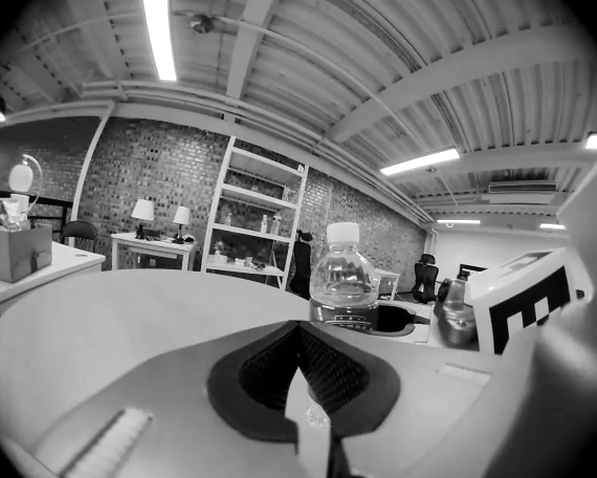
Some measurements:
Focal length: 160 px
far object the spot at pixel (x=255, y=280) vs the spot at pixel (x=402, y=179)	the spot at pixel (x=402, y=179)
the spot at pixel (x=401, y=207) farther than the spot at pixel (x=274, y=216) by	6.6 ft
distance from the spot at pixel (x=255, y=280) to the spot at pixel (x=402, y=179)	11.0 ft
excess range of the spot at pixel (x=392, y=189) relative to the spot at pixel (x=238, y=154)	5.2 ft
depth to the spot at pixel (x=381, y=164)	9.7 ft
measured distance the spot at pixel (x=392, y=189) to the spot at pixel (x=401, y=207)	3.6 ft
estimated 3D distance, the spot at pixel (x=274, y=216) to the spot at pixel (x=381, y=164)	8.6 ft
